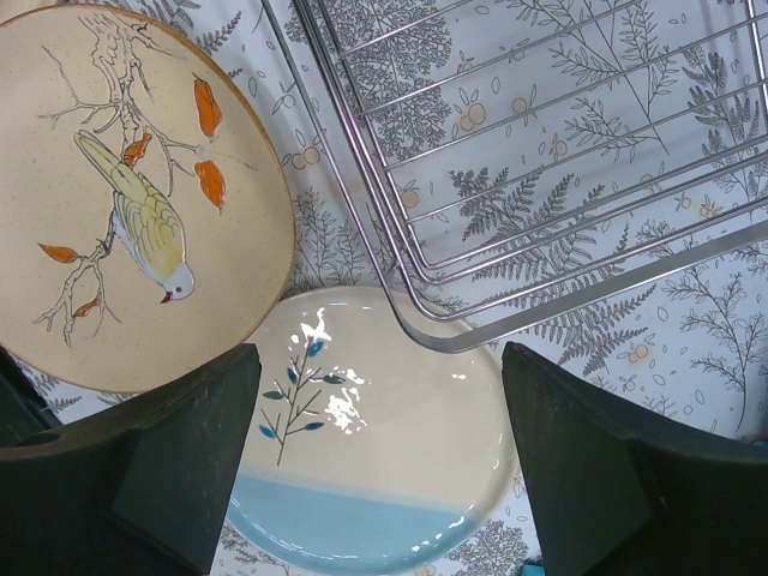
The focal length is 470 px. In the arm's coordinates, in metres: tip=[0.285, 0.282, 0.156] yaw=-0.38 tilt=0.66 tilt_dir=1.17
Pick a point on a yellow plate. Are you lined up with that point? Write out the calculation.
Yellow plate: pixel (148, 240)
Spot straight below the gripper: (379, 275)
Gap right in the image ≈ -0.133 m
Gap up in the image ≈ 0.023 m
Image right, in the arm's axes = (cos(yaw), sin(yaw)) = (cos(-0.38), sin(-0.38)) = (0.929, -0.371)
Image up, in the arm's axes = (-sin(yaw), cos(yaw)) = (0.371, 0.929)
Move = gap right × image right + gap up × image up = -0.133 × (0.929, -0.371) + 0.023 × (0.371, 0.929) = (-0.115, 0.071) m
Goal = tip + move = (0.285, 0.282) + (-0.115, 0.071) = (0.170, 0.353) m
Length of the move = √((-0.115)² + 0.071²) = 0.135 m
Lined up (within 0.02 m)? 0.135 ≥ 0.02, so no
